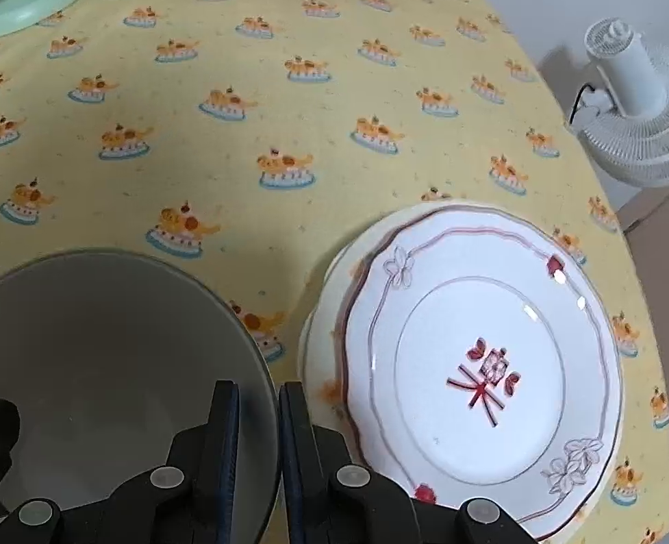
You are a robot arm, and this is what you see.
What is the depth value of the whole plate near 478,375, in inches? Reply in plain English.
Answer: The z-distance from the camera to the whole plate near 478,375 is 8.5 in.
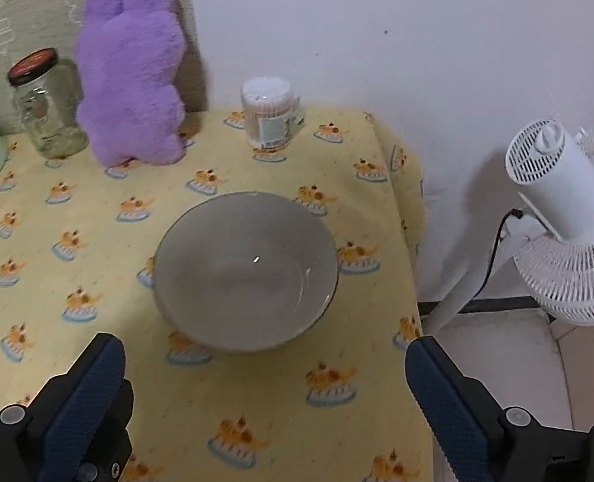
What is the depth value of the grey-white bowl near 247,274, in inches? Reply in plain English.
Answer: The z-distance from the camera to the grey-white bowl near 247,274 is 11.3 in.
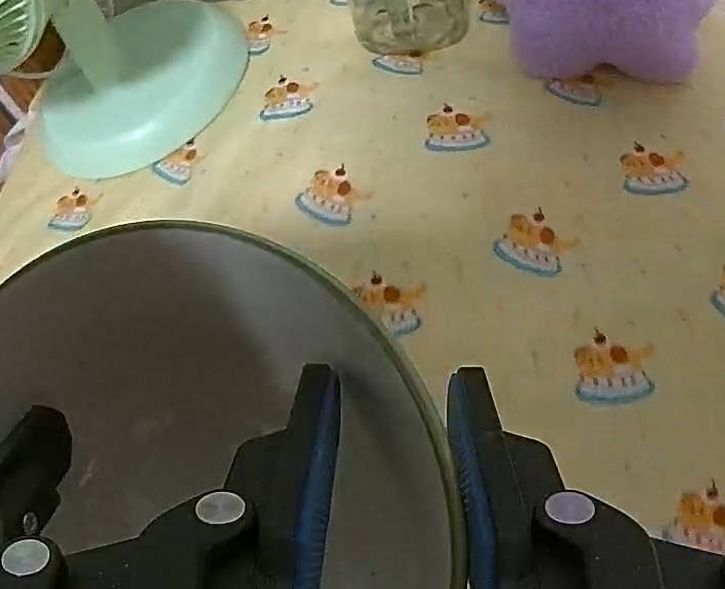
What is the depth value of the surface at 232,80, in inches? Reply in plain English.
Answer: The z-distance from the camera to the surface at 232,80 is 16.2 in.
